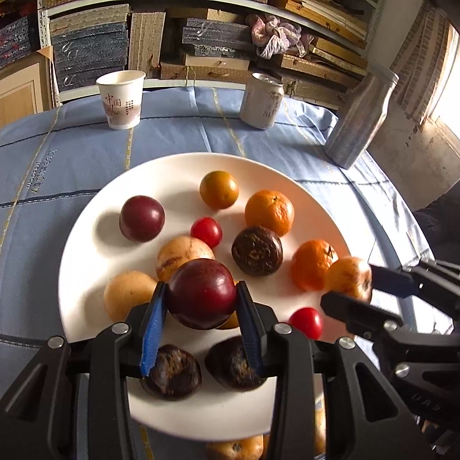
Which direction, left or right in the image, do you nudge the dark red plum to move it farther from the orange speckled fruit at pixel (348, 279)?
left

Loading items starting from the right side of the image, is the orange speckled fruit at pixel (348, 279) loaded after or before the dark red plum?
before

Suppose a cable pulls the mandarin at pixel (312, 264) and the dark red plum toward the lens at the same speed. Does the dark red plum arrive first?
yes

If a background remover erased everything farther away than the nearer of the dark red plum and the mandarin at pixel (312, 264), would the dark red plum survive?
yes

